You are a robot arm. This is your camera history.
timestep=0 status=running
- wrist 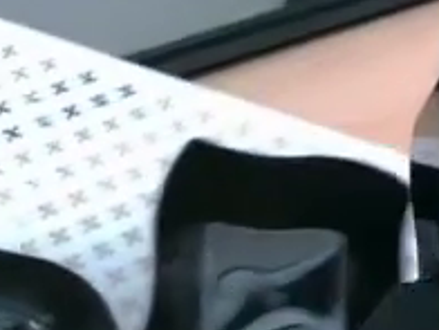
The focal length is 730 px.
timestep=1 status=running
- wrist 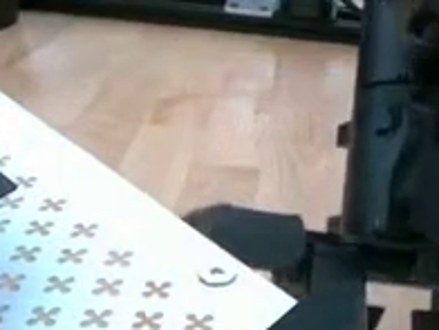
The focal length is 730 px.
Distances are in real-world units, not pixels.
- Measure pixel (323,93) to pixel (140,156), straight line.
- 194 mm
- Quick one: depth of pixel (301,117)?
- 595 mm
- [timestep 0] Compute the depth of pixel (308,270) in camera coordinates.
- 253 mm
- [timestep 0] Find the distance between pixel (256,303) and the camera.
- 249 mm
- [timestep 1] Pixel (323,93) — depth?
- 645 mm
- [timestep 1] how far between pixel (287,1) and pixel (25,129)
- 562 mm
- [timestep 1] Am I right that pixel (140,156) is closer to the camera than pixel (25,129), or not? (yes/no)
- no
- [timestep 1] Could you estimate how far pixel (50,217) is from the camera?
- 213 mm
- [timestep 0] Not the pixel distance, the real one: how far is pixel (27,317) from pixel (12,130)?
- 77 mm
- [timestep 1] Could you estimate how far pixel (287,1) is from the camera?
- 778 mm
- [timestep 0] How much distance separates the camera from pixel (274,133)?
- 298 mm
